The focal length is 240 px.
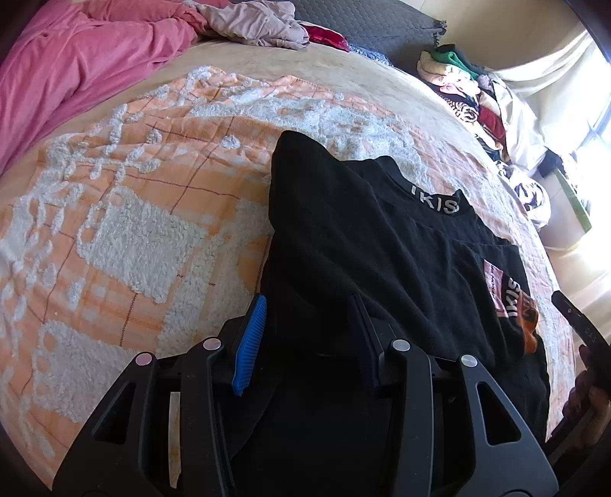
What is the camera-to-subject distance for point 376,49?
124.1cm

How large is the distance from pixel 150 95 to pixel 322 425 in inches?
15.93

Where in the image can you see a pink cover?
(69, 65)

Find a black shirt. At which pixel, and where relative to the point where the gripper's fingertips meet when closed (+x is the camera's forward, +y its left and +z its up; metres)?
(382, 260), offset (0.020, -0.052, 0.024)

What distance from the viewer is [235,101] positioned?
272mm

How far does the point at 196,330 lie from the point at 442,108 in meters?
1.18

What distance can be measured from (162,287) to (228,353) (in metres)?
0.09

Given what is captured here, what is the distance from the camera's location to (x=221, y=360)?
0.230 ft

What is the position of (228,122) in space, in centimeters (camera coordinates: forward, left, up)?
(22.0, 8.2, 13.0)

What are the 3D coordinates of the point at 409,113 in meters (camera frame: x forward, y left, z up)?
(0.519, -0.280, 0.349)

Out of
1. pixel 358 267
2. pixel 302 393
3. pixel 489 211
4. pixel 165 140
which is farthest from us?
pixel 489 211

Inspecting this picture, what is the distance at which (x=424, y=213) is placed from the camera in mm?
232

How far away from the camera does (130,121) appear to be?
0.20m

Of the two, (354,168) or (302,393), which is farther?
(354,168)

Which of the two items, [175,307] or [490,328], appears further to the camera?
[490,328]

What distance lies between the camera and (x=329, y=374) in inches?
4.66

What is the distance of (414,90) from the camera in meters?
0.82

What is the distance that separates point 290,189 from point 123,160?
172 mm

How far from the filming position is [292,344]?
0.12 metres
